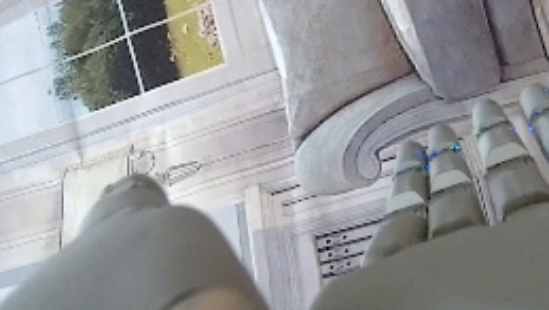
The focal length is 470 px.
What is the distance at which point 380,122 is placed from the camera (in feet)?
1.735

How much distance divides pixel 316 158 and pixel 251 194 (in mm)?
91

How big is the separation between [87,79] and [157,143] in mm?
137

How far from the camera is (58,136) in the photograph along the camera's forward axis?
0.737m

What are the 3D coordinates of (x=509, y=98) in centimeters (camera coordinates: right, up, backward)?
(25.7, 5.5, -47.1)

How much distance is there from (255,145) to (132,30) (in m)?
0.233

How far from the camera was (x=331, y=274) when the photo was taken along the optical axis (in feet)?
1.744

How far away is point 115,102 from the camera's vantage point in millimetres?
702

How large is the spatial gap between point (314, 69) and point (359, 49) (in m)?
0.060

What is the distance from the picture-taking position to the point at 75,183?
724 mm

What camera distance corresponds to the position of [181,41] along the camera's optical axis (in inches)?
25.72

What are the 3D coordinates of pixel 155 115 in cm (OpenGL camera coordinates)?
(-14.9, 5.2, -67.6)

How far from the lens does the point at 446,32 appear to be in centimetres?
50.6

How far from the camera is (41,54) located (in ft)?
2.433

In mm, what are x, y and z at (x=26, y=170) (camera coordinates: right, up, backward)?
(-332, -14, -757)

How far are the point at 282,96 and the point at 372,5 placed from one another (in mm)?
152

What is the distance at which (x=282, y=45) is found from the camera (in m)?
0.595

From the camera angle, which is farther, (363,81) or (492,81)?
(363,81)

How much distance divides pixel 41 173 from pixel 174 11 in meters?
0.285
